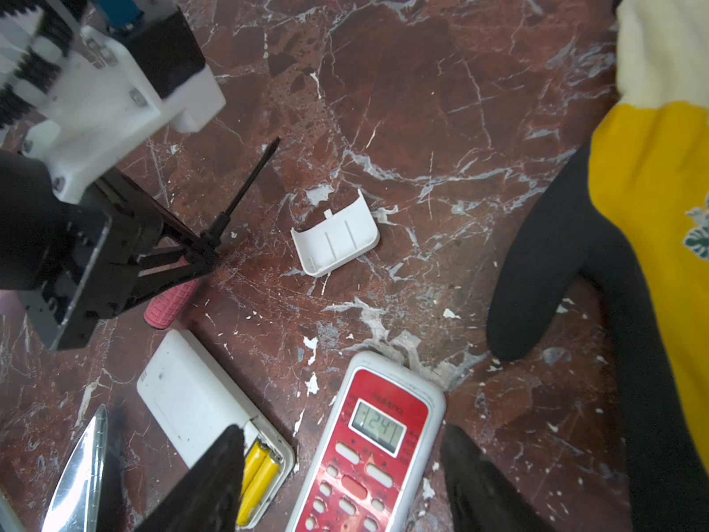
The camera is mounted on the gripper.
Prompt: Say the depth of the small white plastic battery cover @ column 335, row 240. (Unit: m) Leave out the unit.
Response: 0.21

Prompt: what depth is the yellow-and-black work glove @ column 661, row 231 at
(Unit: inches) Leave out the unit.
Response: 5

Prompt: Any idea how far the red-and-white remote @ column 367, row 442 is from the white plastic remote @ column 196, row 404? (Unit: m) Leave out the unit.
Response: 0.12

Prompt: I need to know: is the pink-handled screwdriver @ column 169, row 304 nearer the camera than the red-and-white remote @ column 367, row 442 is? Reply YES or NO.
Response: NO

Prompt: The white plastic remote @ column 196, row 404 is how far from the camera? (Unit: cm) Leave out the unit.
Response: 19

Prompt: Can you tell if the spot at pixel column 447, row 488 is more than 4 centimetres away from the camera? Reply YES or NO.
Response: YES

